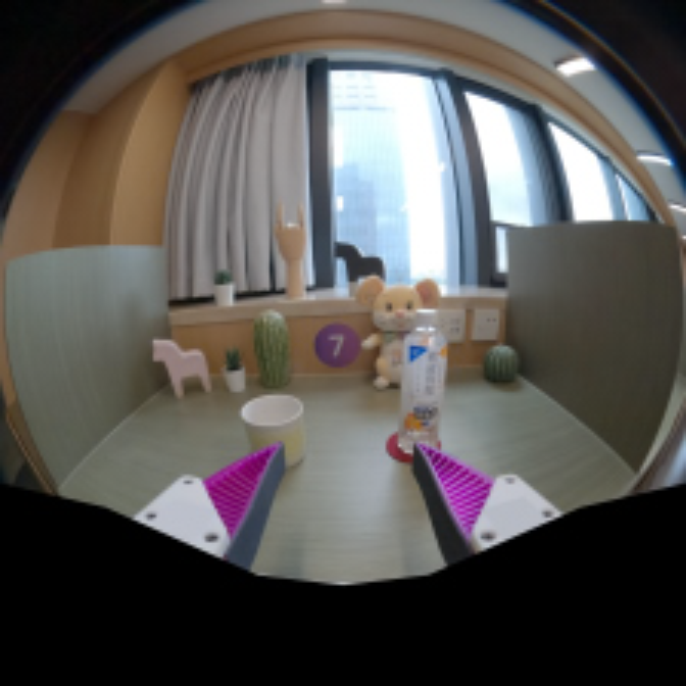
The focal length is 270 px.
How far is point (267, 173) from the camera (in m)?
0.854
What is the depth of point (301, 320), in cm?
68.1
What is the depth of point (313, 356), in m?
0.709
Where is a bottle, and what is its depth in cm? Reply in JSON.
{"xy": [424, 353], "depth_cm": 33.0}
